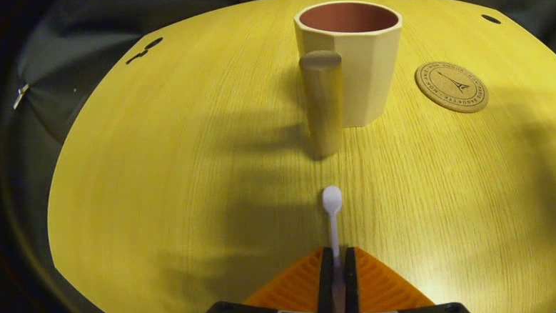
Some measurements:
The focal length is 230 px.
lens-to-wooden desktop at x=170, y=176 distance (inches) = 8.3
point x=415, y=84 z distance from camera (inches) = 7.8
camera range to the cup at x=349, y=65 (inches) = 5.0
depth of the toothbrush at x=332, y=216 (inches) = 5.9
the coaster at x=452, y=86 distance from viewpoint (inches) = 7.3
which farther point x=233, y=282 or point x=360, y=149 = point x=360, y=149
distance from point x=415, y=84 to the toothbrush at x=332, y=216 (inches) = 7.0
